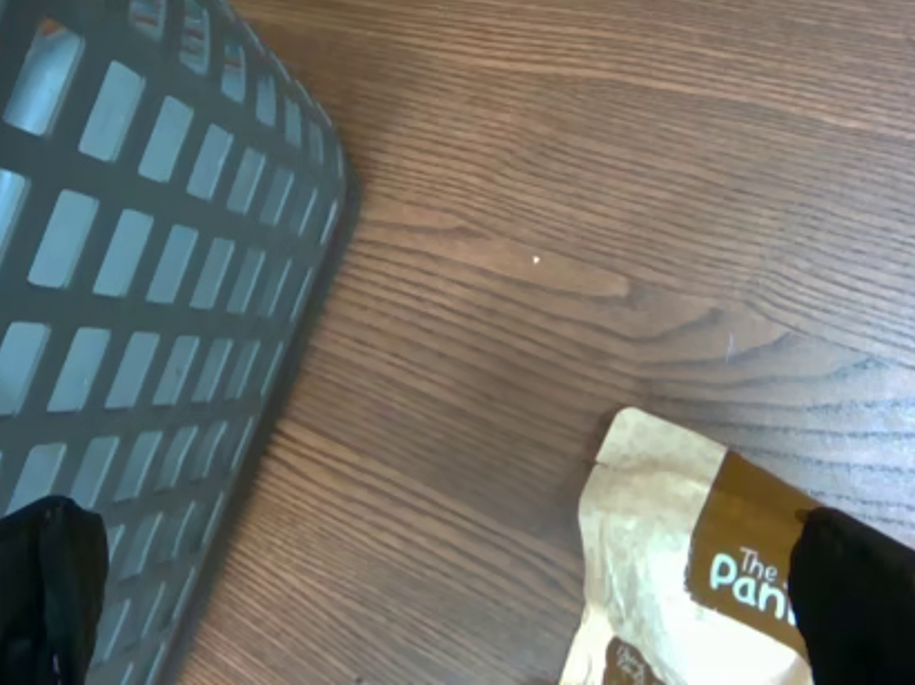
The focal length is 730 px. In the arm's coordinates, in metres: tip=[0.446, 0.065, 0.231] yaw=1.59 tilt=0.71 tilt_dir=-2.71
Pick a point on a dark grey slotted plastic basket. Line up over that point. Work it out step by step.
Dark grey slotted plastic basket: pixel (45, 199)
Going straight down, the gripper lands at: (603, 461)
Offset right in the image ≈ -0.114 m
Offset up in the image ≈ 0.068 m
Image right, in the arm's axes = (cos(yaw), sin(yaw)) = (cos(1.59), sin(1.59)) = (-0.019, 1.000)
Image up, in the arm's axes = (-sin(yaw), cos(yaw)) = (-1.000, -0.019)
Move = offset right × image right + offset up × image up = -0.114 × (-0.019, 1.000) + 0.068 × (-1.000, -0.019) = (-0.066, -0.115) m
Goal = tip + move = (0.446, 0.065) + (-0.066, -0.115) = (0.380, -0.050) m
Distance to move = √((-0.066)² + (-0.115)²) = 0.133 m
Lined up already (within 0.02 m)? 0.133 ≥ 0.02, so no
